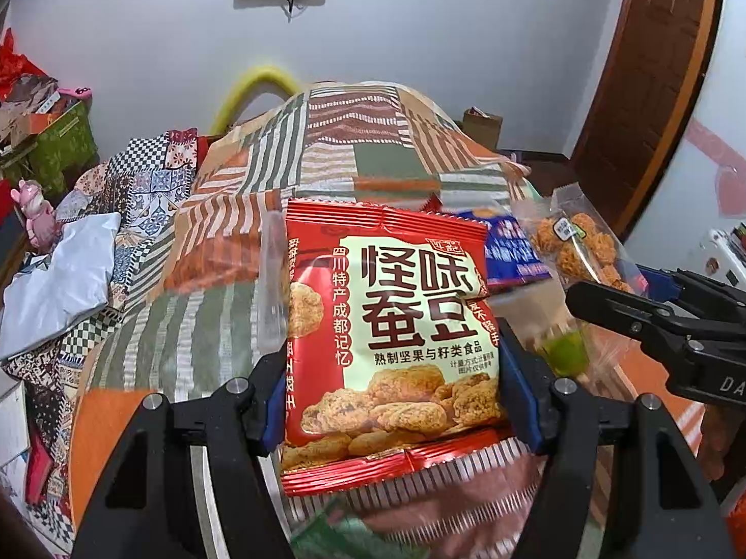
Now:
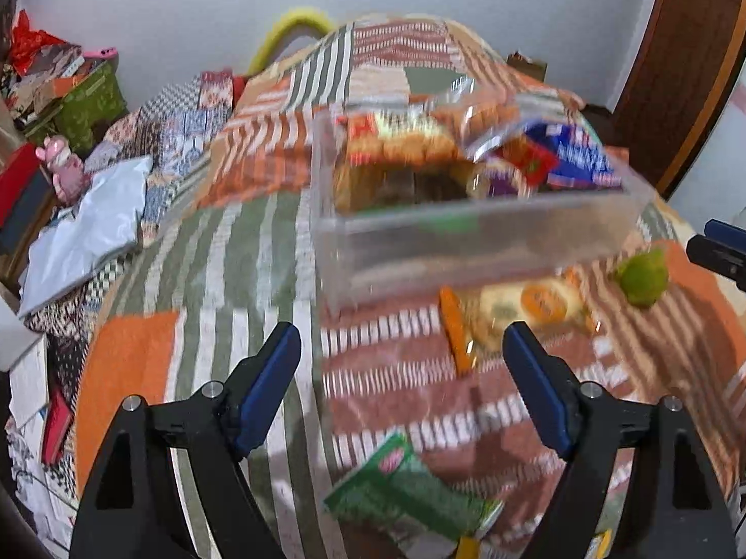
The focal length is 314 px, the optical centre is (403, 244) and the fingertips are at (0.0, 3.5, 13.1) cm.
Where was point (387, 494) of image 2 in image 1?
[332, 542]
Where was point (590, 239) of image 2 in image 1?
[521, 322]
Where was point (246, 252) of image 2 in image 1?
[209, 340]
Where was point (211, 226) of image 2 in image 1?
[178, 312]
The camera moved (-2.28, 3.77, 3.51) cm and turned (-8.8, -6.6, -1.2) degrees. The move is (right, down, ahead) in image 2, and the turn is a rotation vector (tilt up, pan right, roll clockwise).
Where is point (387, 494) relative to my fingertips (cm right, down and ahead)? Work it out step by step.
Match in image 1: (332, 542)
Lens distortion: too large to triangulate
Depth by eye ≈ 11.3 cm
Right of the camera ≈ -0.8 cm
Down from the camera ≈ 11.9 cm
From the fingertips = (right, down, depth) - fingertips = (-0.8, 11.9, 11.3) - (0.0, 3.5, 13.1) = (-0.8, 8.4, -1.8) cm
Between the fingers? no
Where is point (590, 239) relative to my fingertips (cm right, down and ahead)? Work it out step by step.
Match in image 1: (521, 322)
Lens distortion: too large to triangulate
Depth by eye ≈ 20.8 cm
Right of the camera ≈ 14.2 cm
Down from the camera ≈ -0.3 cm
From the fingertips = (right, down, depth) - fingertips = (14.2, -0.3, 20.8) - (0.0, 3.5, 13.1) = (14.2, -3.8, 7.7) cm
Between the fingers? no
